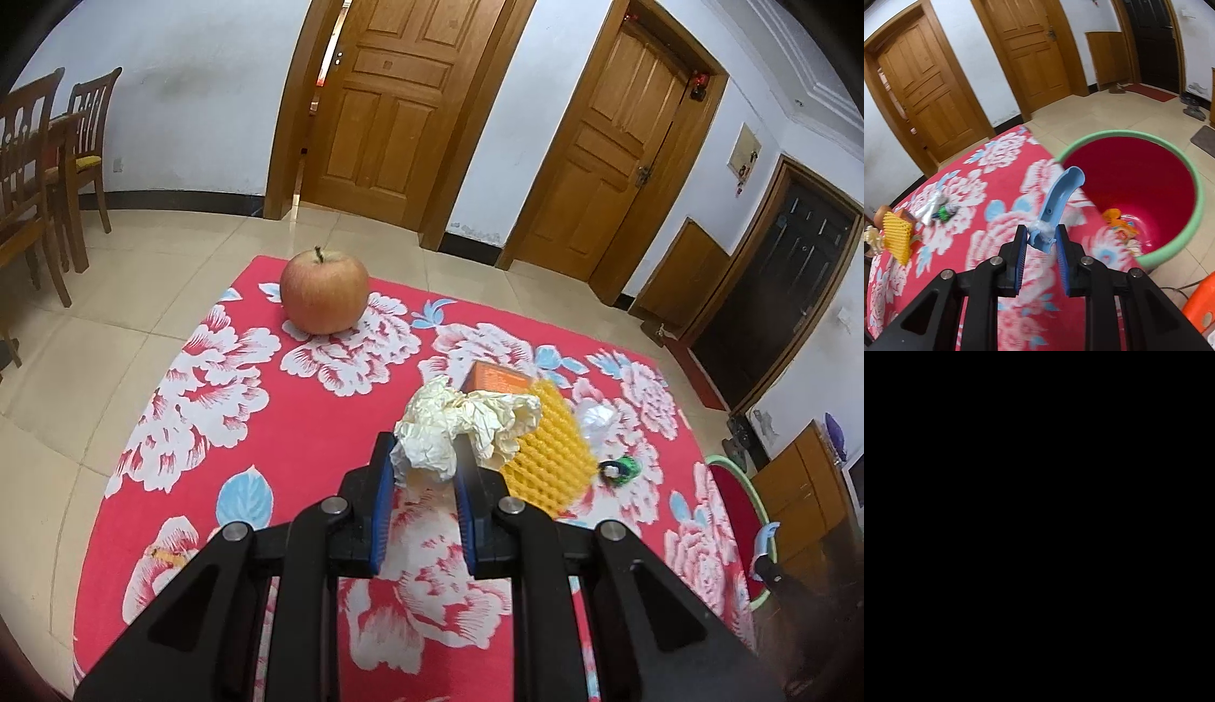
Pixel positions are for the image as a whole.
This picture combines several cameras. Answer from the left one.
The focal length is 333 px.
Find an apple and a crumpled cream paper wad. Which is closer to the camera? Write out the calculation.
Apple: pixel (324, 292), depth ≈ 21.8 cm
Crumpled cream paper wad: pixel (459, 422), depth ≈ 10.8 cm
Compare the depths: 10.8 < 21.8
Closer: crumpled cream paper wad
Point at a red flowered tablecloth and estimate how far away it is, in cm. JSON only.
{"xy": [227, 389], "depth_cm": 19.0}
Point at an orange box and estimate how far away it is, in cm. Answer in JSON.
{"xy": [494, 378], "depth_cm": 21.0}
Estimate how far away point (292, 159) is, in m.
1.42
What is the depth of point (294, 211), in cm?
166.7
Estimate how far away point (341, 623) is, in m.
0.12
